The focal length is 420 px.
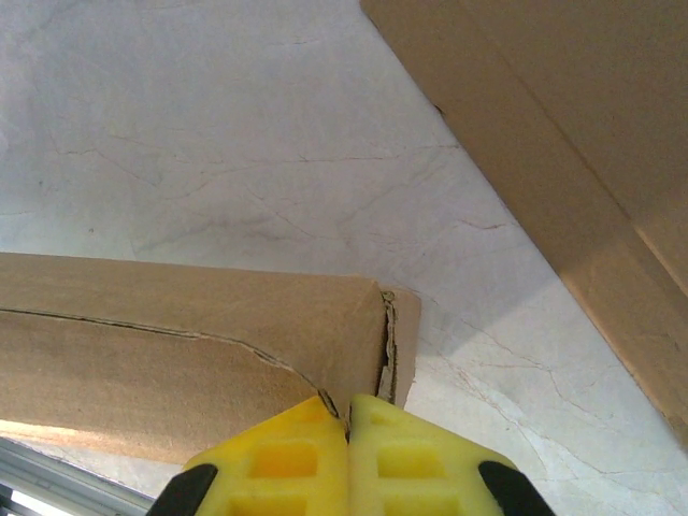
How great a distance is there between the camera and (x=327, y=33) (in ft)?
0.91

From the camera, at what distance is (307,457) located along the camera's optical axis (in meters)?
0.07

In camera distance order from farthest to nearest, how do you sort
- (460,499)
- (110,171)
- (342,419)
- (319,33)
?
(110,171) → (319,33) → (342,419) → (460,499)

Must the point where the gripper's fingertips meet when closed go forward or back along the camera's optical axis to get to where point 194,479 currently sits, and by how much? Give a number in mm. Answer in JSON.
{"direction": "back", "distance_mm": 32}

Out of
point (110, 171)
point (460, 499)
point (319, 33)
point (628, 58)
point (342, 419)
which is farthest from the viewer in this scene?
point (110, 171)

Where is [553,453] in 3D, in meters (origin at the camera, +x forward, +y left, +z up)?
(0.242, -0.124, -0.112)

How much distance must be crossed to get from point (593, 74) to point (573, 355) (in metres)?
0.16

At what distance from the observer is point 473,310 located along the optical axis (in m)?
0.25

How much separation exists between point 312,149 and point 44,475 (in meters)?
0.32

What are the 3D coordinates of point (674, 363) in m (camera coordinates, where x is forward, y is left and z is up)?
(0.228, -0.183, -0.057)

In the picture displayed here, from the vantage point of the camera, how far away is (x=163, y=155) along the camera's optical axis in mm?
303

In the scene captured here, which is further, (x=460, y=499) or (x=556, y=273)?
(x=556, y=273)

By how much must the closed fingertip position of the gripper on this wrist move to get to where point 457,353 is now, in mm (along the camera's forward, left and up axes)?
(163, -70, -22)

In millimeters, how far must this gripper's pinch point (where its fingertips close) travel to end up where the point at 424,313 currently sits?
175

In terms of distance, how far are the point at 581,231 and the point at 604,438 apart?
118mm

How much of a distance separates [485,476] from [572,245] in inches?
8.57

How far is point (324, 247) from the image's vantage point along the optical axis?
0.28 m

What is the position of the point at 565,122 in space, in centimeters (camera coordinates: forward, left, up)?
(24.4, -13.2, 8.0)

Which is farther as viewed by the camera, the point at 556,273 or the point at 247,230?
the point at 247,230

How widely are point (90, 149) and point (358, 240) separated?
21.8cm

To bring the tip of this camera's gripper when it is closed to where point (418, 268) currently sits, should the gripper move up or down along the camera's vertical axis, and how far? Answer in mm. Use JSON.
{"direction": "up", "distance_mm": 30}

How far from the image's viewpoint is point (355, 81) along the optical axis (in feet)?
0.90

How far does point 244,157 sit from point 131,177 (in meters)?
0.09

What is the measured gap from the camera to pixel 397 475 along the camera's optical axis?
0.236 feet

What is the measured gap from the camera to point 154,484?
0.979ft

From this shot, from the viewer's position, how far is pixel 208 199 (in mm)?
295

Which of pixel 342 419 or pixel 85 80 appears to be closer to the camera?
pixel 342 419
